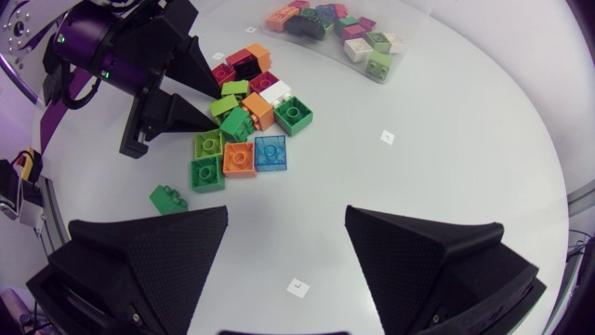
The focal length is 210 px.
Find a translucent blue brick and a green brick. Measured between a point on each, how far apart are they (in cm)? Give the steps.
Translucent blue brick: at (271, 157), depth ≈ 21.0 cm
Green brick: at (294, 115), depth ≈ 23.7 cm
Gap across the image ≈ 5.3 cm
Depth gap = 23.7 - 21.0 = 2.7 cm
Straight-line distance = √(gap across the image² + depth gap²) = √(5.3² + 2.7²) = 5.9 cm
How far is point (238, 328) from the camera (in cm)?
15.9
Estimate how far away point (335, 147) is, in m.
0.233
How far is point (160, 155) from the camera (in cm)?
23.8
